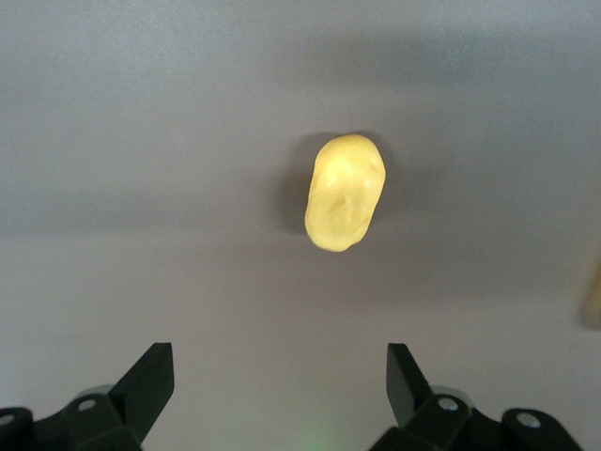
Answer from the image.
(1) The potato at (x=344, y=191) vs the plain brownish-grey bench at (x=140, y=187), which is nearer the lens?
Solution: potato
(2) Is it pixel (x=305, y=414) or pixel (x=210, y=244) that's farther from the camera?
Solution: pixel (x=305, y=414)
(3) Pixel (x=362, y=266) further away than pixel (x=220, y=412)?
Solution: no
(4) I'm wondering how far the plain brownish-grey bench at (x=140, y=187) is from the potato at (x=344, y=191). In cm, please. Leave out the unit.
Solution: 17.4
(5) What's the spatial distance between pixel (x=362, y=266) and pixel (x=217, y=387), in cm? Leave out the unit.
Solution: 22.7
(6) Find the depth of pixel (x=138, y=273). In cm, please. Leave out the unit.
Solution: 34.8
